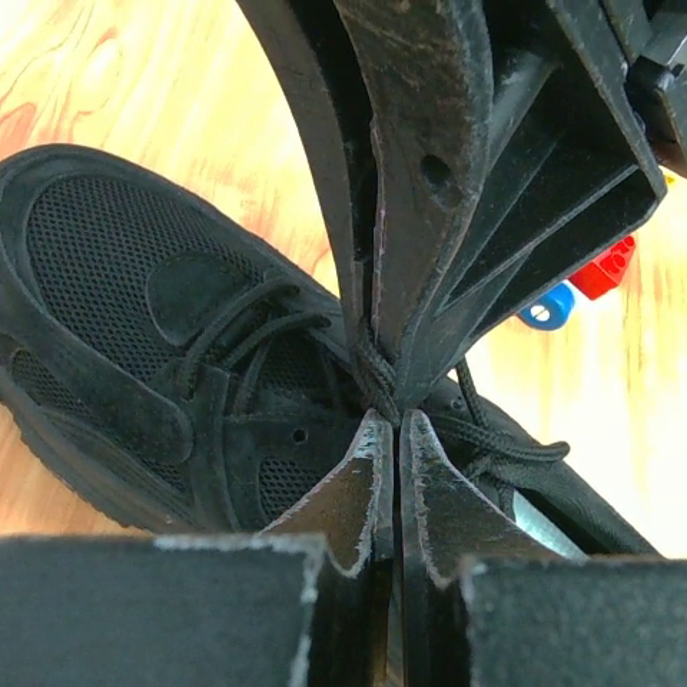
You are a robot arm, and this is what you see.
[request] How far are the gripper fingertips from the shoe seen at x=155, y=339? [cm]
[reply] Roughly 6.9 cm
